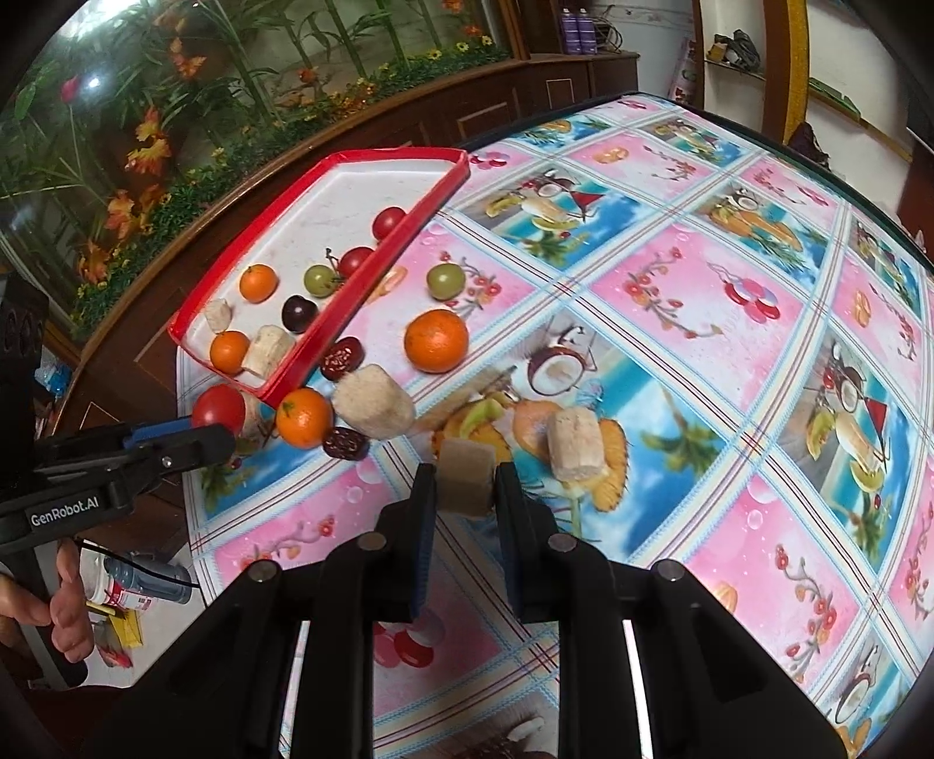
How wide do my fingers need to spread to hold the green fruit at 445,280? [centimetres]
2.6 centimetres
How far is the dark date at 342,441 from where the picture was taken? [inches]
7.1 inches
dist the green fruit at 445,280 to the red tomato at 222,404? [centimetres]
15.1 centimetres
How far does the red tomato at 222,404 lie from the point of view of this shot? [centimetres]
14.8 centimetres
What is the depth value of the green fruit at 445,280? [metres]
0.222 metres
